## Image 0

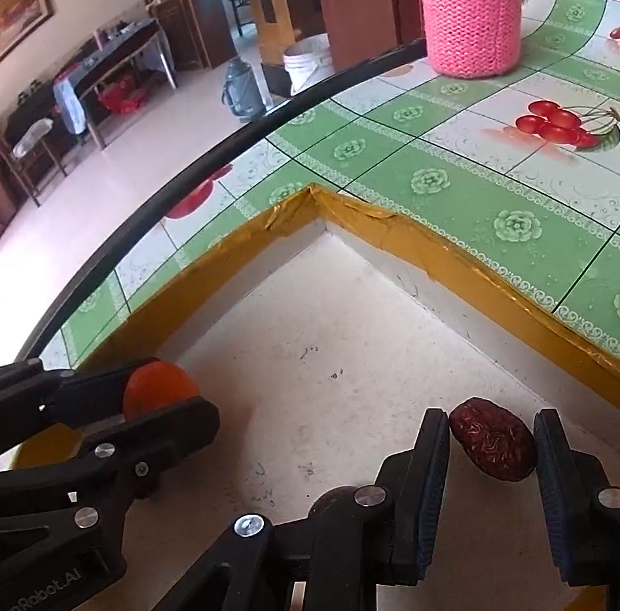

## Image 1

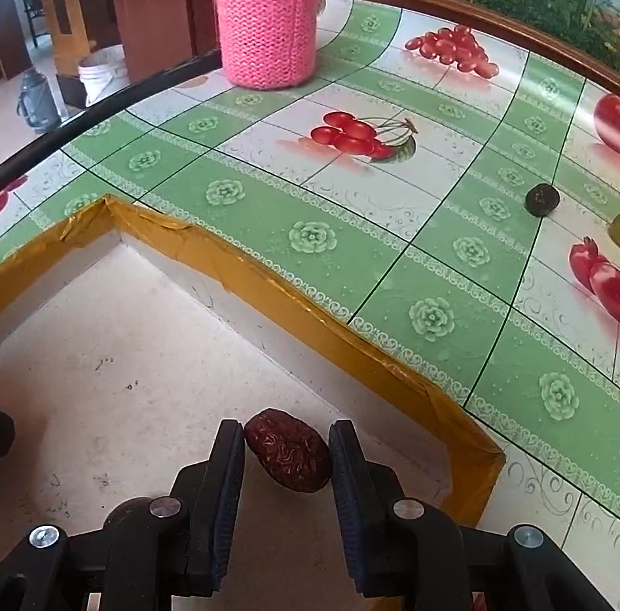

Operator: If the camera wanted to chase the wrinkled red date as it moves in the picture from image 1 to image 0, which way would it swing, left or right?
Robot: Right
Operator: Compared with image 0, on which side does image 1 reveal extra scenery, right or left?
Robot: Right
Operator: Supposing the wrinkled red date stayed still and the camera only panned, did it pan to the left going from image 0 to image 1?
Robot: No
